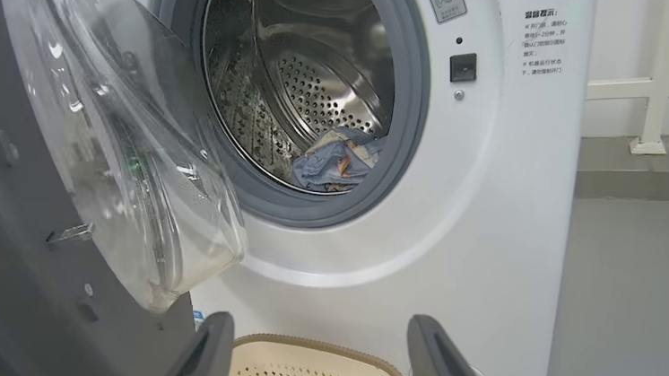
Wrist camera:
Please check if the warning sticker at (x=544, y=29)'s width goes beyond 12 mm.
Yes
